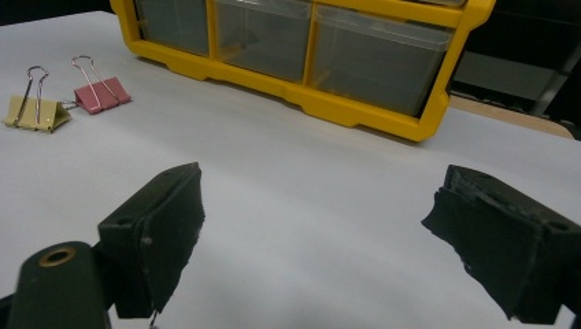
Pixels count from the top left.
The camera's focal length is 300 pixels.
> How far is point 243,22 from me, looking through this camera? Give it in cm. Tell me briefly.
31.1 centimetres or so.
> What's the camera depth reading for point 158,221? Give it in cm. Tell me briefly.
Roughly 7.1 centimetres.
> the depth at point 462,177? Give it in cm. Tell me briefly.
Roughly 7.4 centimetres.
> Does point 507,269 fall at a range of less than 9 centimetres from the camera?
Yes
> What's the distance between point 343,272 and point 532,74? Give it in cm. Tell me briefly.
Approximately 155.9 centimetres.
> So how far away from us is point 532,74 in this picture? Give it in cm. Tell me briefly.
The camera is 127.3 centimetres from point 532,74.
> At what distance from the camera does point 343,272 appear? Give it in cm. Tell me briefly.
17.6 centimetres, roughly.
